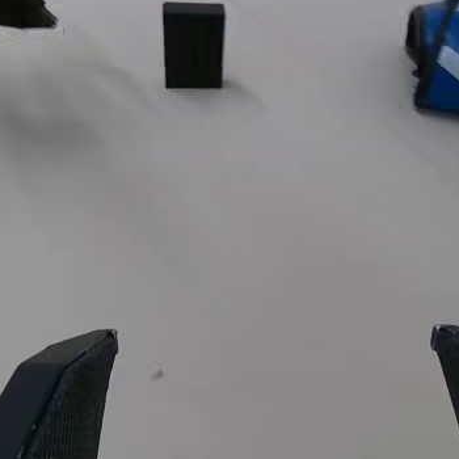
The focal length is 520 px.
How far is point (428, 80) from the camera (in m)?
0.368
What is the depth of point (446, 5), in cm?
36.4
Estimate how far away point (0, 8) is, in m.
0.327
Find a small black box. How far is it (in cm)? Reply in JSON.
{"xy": [194, 25], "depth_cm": 34.8}
